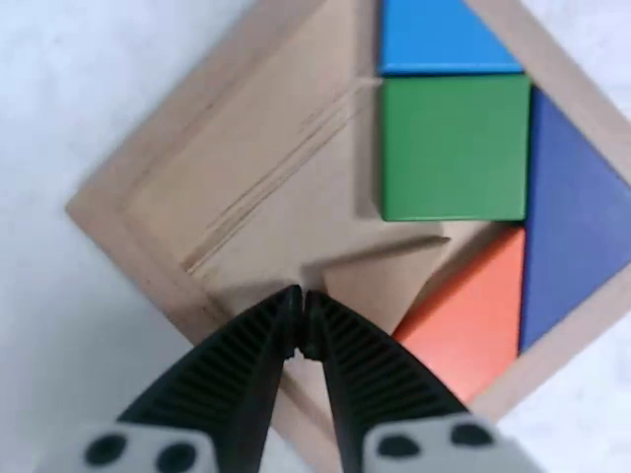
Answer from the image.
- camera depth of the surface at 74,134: 12.3 cm
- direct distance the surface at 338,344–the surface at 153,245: 6.3 cm
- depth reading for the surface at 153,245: 12.9 cm
